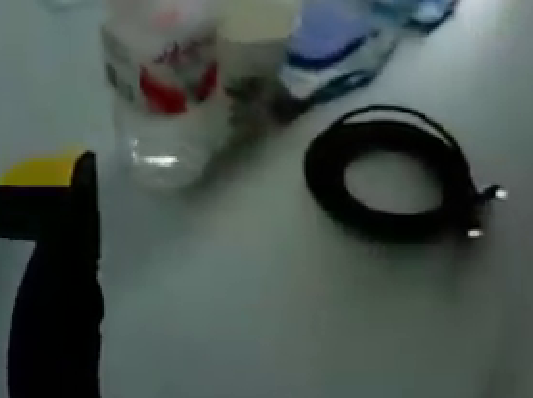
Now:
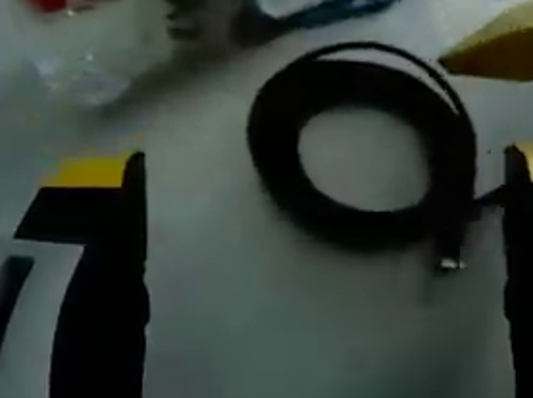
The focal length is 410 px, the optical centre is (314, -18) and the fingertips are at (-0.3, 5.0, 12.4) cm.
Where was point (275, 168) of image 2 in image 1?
[336, 201]
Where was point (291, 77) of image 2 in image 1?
[326, 139]
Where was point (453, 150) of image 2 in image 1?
[453, 170]
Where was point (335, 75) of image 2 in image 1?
[358, 133]
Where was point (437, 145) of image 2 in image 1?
[441, 168]
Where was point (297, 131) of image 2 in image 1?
[341, 174]
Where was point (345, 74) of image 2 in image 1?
[365, 131]
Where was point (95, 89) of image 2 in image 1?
[187, 169]
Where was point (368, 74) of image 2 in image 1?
[382, 128]
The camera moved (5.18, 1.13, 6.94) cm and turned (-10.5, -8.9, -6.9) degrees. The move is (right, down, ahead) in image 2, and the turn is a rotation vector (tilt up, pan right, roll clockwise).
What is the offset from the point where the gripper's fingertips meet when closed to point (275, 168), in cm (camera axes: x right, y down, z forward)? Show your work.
Match in image 1: (336, 201)
Lens distortion: large, but it mostly cancels out here
Without the rotation = (336, 201) rotated by (10.5, 8.9, 6.9) degrees = (376, 119)
Parallax in x = 376 − 275 = 101 px
Pixels from centre = 376 − 314 = 62 px
Depth = (focal length × move right − pixels from centre × move ahead) ÷ parallax = (410 × 5.18 − 62 × 6.94) ÷ 101 = (2123.8 − 430.28) ÷ 101 = 1693.52 ÷ 101 = 16.8 cm
Right of the camera ≈ -1.7 cm
Down from the camera ≈ 8.2 cm
From the fingertips = (right, down, depth) − fingertips = (-1.7, 8.2, 16.8) − (-0.3, 5.0, 12.4) = (-1.4, 3.2, 4.4) cm
Is that point where the fingertips would close? no
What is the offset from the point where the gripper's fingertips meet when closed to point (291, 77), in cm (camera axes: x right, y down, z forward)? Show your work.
Match in image 1: (326, 139)
Lens distortion: small
Without the rotation = (326, 139) rotated by (10.5, 8.9, 6.9) degrees = (374, 63)
Parallax in x = 374 − 291 = 83 px
Pixels from centre = 374 − 314 = 60 px
Depth = (focal length × move right − pixels from centre × move ahead) ÷ parallax = (410 × 5.18 − 60 × 6.94) ÷ 83 = (2123.8 − 416.4) ÷ 83 = 1707.4 ÷ 83 = 20.6 cm
Right of the camera ≈ -1.2 cm
Down from the camera ≈ 4.9 cm
From the fingertips = (right, down, depth) − fingertips = (-1.2, 4.9, 20.6) − (-0.3, 5.0, 12.4) = (-0.9, -0.1, 8.2) cm
Is that point where the fingertips would close? no
